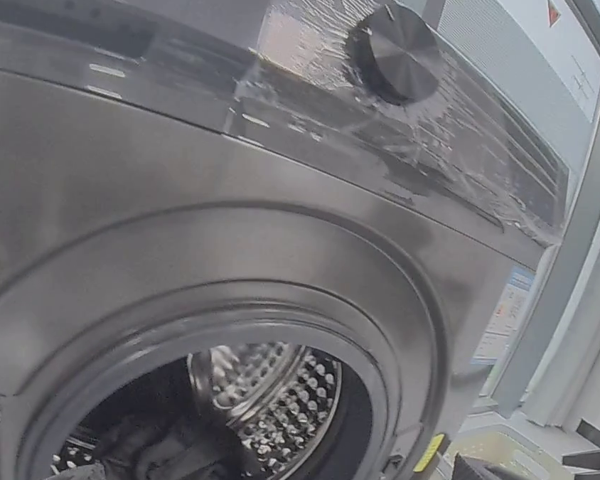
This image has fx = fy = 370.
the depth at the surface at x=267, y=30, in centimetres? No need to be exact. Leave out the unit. 17
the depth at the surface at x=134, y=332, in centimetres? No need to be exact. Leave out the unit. 19
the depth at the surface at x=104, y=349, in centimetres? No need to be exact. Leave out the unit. 19
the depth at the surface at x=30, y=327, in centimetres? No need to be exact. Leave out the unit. 16
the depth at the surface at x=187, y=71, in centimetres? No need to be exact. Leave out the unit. 16
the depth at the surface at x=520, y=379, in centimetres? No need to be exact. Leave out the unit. 174
